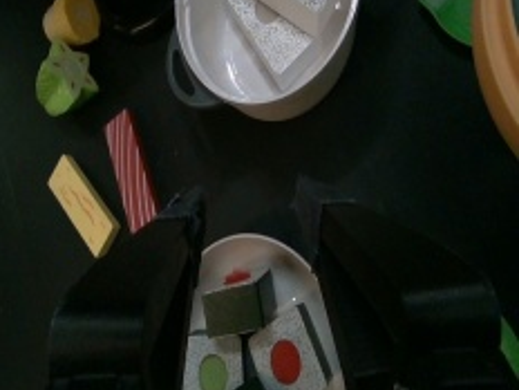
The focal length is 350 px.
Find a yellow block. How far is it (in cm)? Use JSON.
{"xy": [81, 202], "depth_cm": 35.5}
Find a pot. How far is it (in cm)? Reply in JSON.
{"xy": [218, 63], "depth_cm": 31.1}
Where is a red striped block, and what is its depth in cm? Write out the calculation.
Location: (135, 182)
Edge pixels: (117, 174), (146, 167)
Size in pixels = √((146 − 117)² + (174 − 167)²) = 30 px
Actual size ≈ 2.9 cm
Depth = focal length × actual size ÷ size in pixels = 350 × 2.9 ÷ 30 = 33.8 cm
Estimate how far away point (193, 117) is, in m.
0.340
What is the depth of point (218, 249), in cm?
27.2
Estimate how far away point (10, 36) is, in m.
0.463
